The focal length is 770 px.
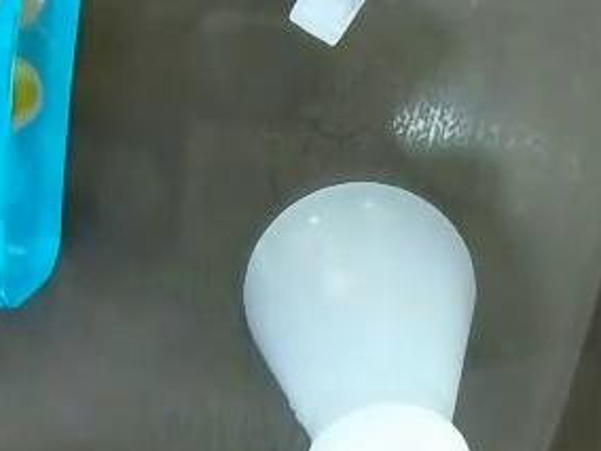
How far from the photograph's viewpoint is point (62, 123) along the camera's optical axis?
0.861ft

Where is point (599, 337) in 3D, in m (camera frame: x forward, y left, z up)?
(0.288, -0.119, -0.043)

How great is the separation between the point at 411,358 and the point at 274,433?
14.2 centimetres

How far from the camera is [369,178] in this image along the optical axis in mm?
279

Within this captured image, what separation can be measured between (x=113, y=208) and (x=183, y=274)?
0.036 metres

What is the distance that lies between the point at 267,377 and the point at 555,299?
118 mm

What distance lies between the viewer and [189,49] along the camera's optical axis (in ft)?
0.876

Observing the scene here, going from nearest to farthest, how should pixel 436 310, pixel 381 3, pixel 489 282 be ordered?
1. pixel 436 310
2. pixel 381 3
3. pixel 489 282

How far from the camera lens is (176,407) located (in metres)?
0.305

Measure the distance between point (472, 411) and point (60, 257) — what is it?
0.177 meters

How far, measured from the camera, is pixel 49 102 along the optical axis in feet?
0.821

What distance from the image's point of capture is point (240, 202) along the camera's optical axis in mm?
281

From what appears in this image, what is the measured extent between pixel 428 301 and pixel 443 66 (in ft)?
0.316

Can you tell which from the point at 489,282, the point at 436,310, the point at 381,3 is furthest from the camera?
the point at 489,282

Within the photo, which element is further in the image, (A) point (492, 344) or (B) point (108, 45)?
(A) point (492, 344)

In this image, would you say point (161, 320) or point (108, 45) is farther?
point (161, 320)

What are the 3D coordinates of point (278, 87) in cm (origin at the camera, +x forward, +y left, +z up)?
(27.0, 0.8, 4.9)

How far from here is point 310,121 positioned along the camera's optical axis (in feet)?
0.896

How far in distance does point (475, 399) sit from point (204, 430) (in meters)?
0.113

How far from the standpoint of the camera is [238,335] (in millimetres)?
296

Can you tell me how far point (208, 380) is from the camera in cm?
30.2

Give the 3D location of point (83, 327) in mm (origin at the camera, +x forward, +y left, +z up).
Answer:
(297, 87, -39)
